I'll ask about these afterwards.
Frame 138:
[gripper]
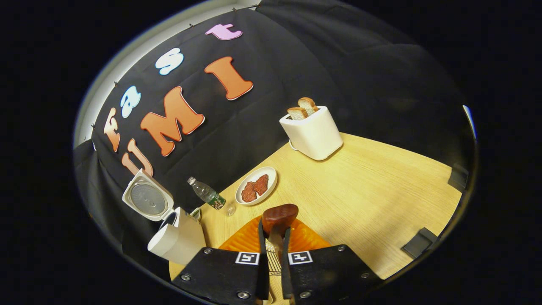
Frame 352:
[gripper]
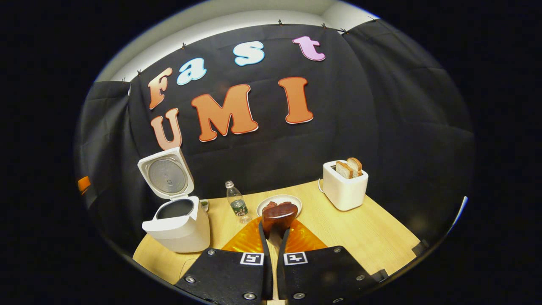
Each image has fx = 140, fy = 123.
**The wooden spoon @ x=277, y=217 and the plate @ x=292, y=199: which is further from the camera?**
plate

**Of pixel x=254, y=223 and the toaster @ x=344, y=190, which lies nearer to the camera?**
pixel x=254, y=223

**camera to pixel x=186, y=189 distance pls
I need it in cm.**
49.1

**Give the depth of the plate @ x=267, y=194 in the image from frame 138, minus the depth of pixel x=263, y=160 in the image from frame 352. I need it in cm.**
-37.0

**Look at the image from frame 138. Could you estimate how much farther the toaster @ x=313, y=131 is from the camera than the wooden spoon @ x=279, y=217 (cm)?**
24.7

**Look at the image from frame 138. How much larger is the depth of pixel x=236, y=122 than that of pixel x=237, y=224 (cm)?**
30.0

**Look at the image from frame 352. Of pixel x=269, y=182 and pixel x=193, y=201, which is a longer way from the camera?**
pixel x=269, y=182

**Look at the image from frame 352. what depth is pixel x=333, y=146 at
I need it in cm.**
78.3

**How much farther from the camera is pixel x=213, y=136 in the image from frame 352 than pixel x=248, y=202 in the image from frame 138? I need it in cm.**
27.9

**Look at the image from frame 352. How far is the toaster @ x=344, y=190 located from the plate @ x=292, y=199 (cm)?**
25.9

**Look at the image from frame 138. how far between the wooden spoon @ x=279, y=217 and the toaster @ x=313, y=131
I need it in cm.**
29.9

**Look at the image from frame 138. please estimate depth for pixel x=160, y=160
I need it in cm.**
62.1

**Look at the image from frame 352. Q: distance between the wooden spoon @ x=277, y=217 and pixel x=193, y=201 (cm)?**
51.8

